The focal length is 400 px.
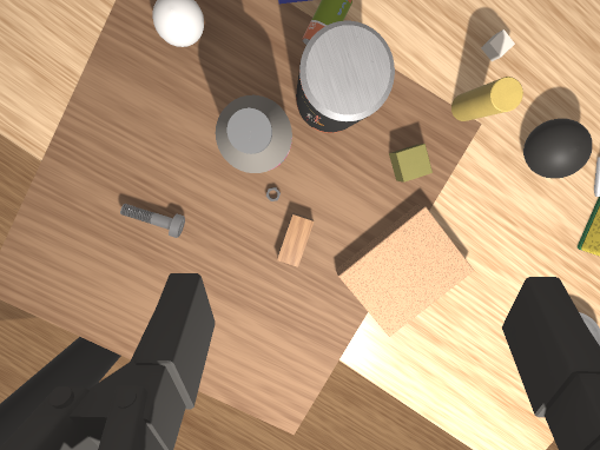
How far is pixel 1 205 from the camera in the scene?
1.156 metres

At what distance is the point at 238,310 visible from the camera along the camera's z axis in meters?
0.426

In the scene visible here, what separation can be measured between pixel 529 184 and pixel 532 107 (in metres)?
0.077

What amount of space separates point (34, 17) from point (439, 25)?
375 millimetres

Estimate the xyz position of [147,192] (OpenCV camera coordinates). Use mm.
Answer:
(-150, -32, 404)

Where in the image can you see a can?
(343, 75)

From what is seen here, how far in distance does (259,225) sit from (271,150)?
12.9cm

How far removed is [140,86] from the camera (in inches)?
15.30

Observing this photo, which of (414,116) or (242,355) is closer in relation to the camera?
(414,116)

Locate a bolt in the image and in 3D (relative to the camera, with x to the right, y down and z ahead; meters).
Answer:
(156, 219), at (-0.138, -0.005, 0.391)

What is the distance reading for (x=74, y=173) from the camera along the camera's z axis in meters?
0.399

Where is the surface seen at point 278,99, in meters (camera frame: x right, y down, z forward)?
(-0.020, -0.122, 0.394)

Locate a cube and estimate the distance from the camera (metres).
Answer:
(410, 163), 0.379 metres

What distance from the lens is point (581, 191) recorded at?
0.418 m

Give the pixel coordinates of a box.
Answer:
(404, 269)

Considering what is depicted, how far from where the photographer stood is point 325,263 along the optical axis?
421mm

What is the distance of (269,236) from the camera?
415mm

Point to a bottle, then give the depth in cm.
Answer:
(254, 134), 27.5 cm

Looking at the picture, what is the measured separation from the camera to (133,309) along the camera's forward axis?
42.2 centimetres

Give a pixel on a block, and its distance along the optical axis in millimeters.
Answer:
(295, 239), 398 millimeters

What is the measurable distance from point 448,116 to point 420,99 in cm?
3.3

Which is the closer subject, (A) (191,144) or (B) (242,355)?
(A) (191,144)
